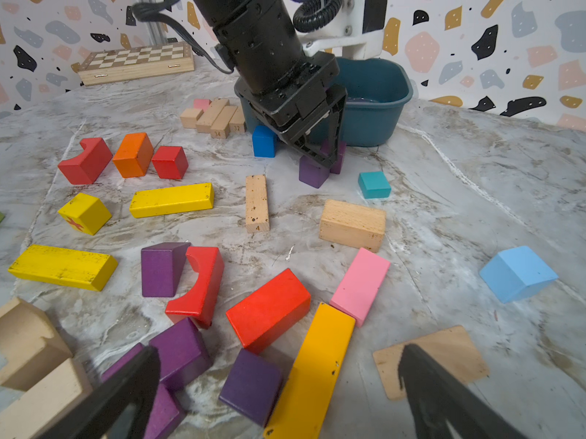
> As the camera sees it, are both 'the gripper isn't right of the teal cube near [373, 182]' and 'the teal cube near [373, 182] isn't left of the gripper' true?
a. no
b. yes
b.
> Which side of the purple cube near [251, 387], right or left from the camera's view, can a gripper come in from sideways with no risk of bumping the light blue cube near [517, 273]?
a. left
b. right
a.
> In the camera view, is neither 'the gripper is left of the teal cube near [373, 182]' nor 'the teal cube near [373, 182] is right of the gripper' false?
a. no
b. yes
b.
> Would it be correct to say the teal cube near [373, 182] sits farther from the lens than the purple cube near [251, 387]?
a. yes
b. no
a.
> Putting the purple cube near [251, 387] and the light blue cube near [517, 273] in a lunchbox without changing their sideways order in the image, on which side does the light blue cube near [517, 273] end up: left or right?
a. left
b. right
b.
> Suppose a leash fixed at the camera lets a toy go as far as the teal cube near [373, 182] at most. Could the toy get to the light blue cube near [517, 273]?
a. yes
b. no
a.
